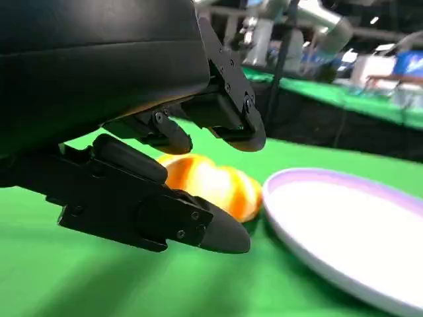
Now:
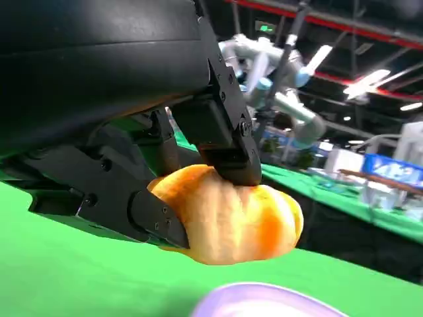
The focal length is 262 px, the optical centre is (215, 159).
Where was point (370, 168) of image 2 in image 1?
[403, 68]
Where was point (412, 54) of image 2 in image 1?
out of view
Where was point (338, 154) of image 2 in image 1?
[364, 62]
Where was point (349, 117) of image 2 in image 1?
[377, 19]
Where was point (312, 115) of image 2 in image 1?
[337, 20]
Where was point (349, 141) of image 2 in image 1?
[376, 48]
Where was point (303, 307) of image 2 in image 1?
[347, 183]
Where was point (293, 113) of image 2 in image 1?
[316, 20]
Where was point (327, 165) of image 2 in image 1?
[353, 75]
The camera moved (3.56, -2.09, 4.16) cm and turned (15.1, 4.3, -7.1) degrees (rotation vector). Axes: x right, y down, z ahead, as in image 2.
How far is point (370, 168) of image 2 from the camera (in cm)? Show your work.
Match in image 1: (403, 68)
Lens distortion: small
Without the rotation = (403, 68) rotated by (-15.1, -4.3, 7.1) degrees = (373, 163)
Shift in y = 163 - 168 = -5 px, too small to triangulate
Depth ~ 89.0 cm
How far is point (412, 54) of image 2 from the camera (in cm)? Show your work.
Match in image 1: out of view, so can't triangulate
Depth ~ 400.7 cm
